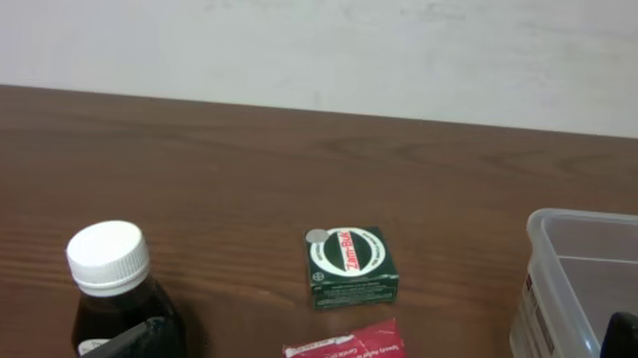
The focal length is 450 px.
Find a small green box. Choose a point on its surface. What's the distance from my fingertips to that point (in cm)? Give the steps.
Where the fingertips would meet: pixel (377, 338), depth ~ 9.5 cm
Small green box: pixel (353, 271), depth ~ 31.8 cm
Ahead = object depth - fingertip depth = 31.8 - 9.5 = 22.3 cm
Right of the fingertips ~ -1.9 cm
Down from the fingertips ~ 3.1 cm
Straight-line distance = sqrt(ahead**2 + right**2 + down**2) = sqrt(22.3**2 + (-1.9)**2 + 3.1**2) = 22.6 cm
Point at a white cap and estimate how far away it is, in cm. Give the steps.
Position in the image: (107, 250)
Edges: (97, 223), (120, 293)
Span in the image = sqrt((120 - 97)**2 + (293 - 223)**2) = 74 px
Physical span ~ 3.4 cm
Distance = focal length * physical span / span in the image = 450 * 3.4 / 74 = 20.7 cm
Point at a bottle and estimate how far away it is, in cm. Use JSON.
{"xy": [125, 298], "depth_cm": 19.7}
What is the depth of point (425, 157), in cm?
52.8
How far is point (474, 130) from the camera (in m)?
0.607
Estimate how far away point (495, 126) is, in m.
0.627
